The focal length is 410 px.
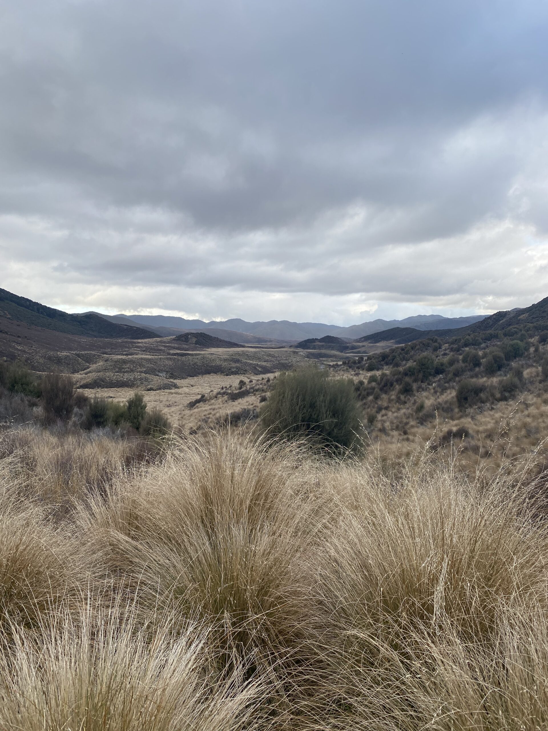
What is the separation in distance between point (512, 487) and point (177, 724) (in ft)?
19.4

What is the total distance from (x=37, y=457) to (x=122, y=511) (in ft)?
10.3

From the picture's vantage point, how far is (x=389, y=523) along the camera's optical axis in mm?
2402

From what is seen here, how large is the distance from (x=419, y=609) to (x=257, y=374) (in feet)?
201

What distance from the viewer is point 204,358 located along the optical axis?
72938mm

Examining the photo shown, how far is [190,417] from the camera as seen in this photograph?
81.2 ft

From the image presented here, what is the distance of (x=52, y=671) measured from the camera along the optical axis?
4.68 feet

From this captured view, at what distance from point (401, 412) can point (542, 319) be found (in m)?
24.7

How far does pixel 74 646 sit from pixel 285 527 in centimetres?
169

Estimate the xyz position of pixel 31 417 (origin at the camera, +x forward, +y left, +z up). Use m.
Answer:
(11.46, 6.84, -1.46)

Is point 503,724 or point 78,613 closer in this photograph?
point 503,724

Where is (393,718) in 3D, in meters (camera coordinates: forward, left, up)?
(1.59, -0.47, -1.38)

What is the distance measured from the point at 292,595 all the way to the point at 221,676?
631mm

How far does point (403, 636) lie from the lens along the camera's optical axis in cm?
184

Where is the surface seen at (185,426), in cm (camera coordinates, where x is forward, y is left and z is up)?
(2031, 443, -303)

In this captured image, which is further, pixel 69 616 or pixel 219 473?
pixel 219 473

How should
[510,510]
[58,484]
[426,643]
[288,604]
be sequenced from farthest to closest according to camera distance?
1. [58,484]
2. [510,510]
3. [288,604]
4. [426,643]

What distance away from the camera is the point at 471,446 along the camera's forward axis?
39.6 feet

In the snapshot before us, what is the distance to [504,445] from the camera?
11.9m

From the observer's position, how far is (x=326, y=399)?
8.99 metres

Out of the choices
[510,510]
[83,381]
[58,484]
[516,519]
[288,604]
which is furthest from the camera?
[83,381]

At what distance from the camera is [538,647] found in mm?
1497

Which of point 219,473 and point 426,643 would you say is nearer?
point 426,643
